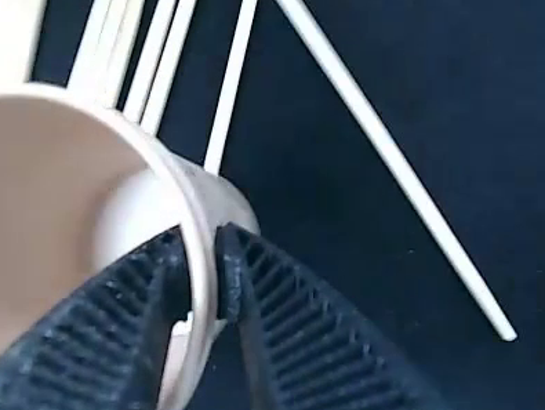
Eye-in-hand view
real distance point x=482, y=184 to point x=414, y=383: 17.2 centimeters
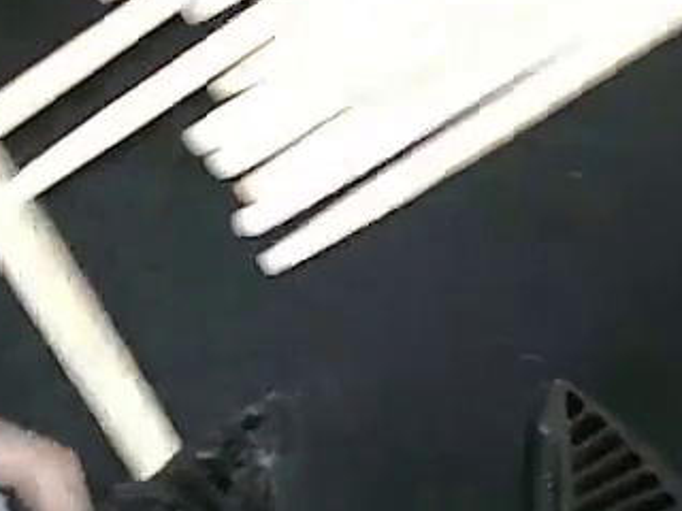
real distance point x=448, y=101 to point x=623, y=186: 4.2 centimeters
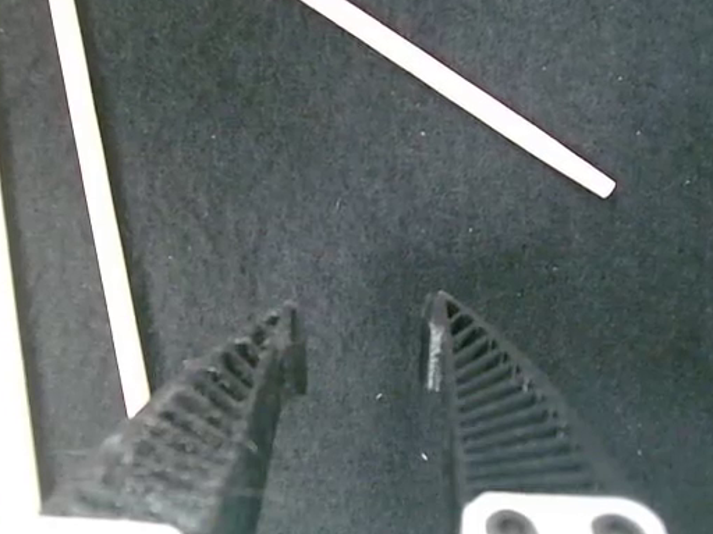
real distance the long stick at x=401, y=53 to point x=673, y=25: 6.8 centimeters
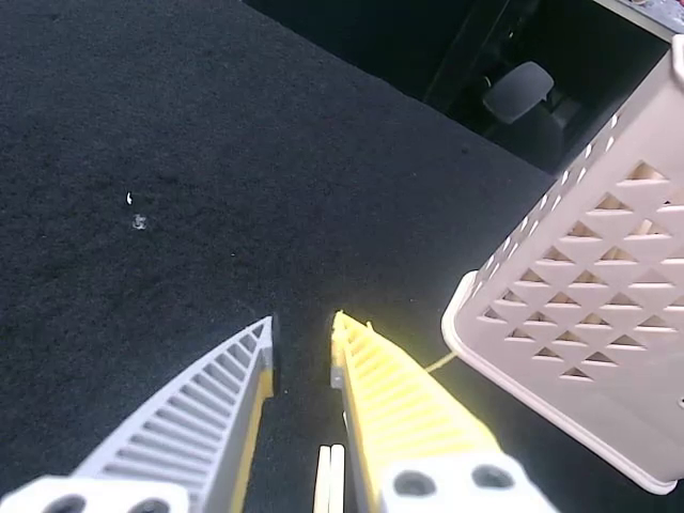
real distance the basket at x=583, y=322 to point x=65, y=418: 21.2 centimeters
